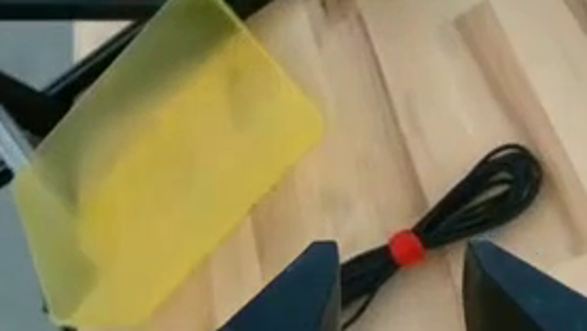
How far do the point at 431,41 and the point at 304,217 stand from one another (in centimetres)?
16.1

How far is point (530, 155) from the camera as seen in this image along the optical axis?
1.351 feet

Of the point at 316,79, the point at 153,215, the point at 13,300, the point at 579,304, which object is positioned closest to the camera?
the point at 579,304

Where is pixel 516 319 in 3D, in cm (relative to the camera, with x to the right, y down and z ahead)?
(2.6, 1.8, 7.9)

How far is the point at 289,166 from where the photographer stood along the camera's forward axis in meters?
0.532

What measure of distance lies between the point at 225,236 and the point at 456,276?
199mm

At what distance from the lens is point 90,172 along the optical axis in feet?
2.193

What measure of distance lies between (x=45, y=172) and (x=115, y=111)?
3.28 inches

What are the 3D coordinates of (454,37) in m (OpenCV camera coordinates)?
(0.118, -0.094, 0.492)

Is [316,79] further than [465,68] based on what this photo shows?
Yes

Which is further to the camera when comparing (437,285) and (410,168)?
(410,168)

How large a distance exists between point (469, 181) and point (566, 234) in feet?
0.224

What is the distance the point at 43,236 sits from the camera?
58.9 centimetres

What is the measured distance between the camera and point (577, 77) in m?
0.422

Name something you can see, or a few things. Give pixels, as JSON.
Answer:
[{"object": "red-tied cable", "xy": [427, 240]}]

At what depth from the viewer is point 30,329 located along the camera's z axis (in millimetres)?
2028

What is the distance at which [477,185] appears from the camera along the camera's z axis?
0.425m

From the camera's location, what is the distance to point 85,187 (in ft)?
2.203
